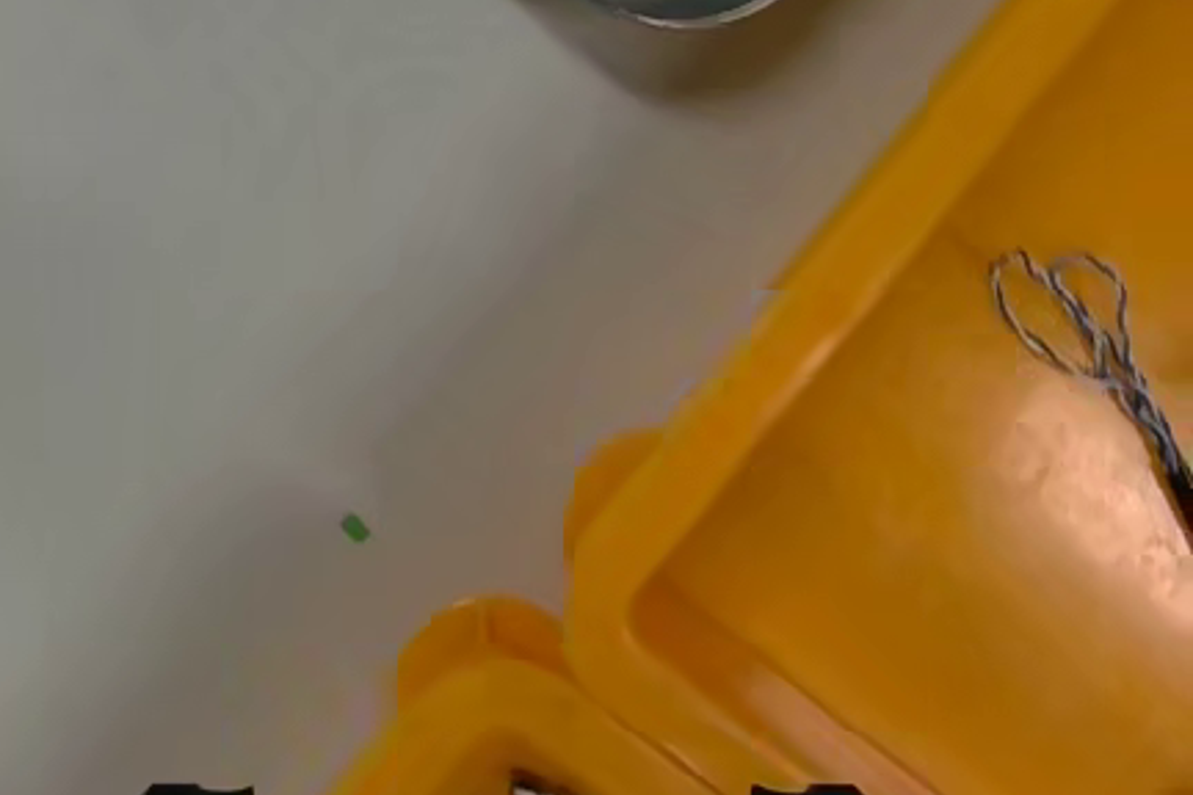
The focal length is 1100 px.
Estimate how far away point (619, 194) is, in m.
0.286
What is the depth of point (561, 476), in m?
0.291
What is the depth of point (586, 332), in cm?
28.8
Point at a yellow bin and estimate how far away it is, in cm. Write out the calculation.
Pixel: (882, 531)
Endpoints: (600, 458), (1147, 458)
Apparent span = 1147 − 600 = 547 px
Physical span ≈ 14.9 cm
Distance from the camera = focal length × physical span / apparent span = 1100 × 14.9 / 547 = 30.0 cm
